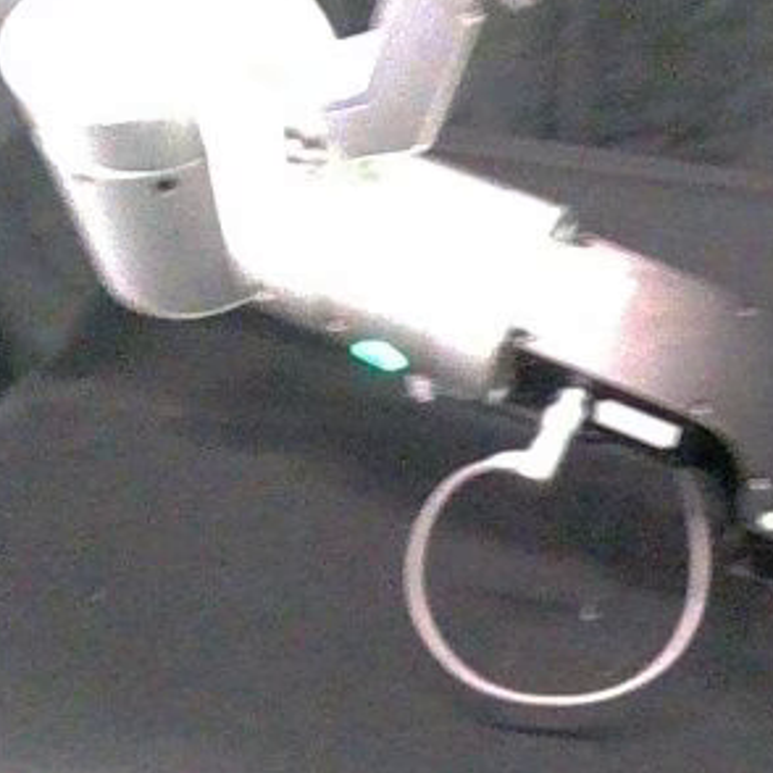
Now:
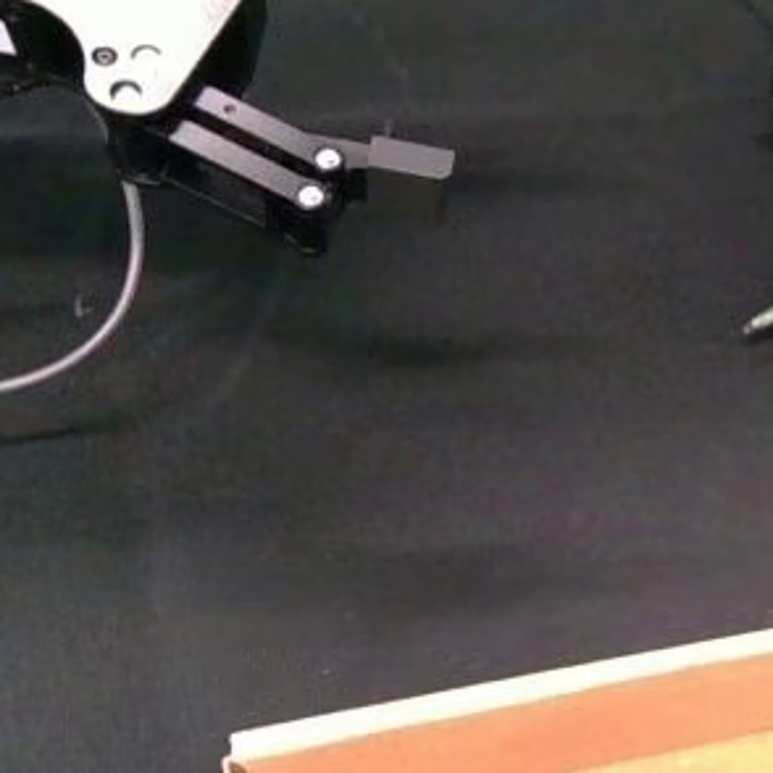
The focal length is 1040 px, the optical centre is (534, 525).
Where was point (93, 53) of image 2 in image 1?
[753, 479]
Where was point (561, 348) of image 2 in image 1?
out of view
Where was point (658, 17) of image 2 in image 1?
out of view
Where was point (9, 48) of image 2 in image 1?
[664, 444]
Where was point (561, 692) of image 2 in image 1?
out of view
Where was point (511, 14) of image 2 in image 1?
out of view
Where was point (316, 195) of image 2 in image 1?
out of view
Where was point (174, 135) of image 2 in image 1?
out of view
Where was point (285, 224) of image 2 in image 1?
out of view
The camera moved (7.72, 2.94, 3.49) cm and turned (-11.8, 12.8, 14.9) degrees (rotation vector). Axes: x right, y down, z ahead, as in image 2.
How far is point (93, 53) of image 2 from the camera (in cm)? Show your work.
In image 1: (753, 479)
Lens distortion: small
Corrected for the turn = (753, 479) rotated by (11.8, -12.8, -14.9) degrees = (475, 238)
Shift in x = 475 − 93 = 382 px
Pixels from centre = 475 − 534 = -59 px
Depth = (focal length × move right − pixels from centre × move ahead) / shift = (1040 × 7.72 − (-59) × 3.49) / 382 = (8028.8 − (-205.91)) / 382 = 8234.71 / 382 = 21.6 cm
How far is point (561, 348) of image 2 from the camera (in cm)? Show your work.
In image 1: out of view, so can't triangulate
Estimated depth ≈ 33.0 cm
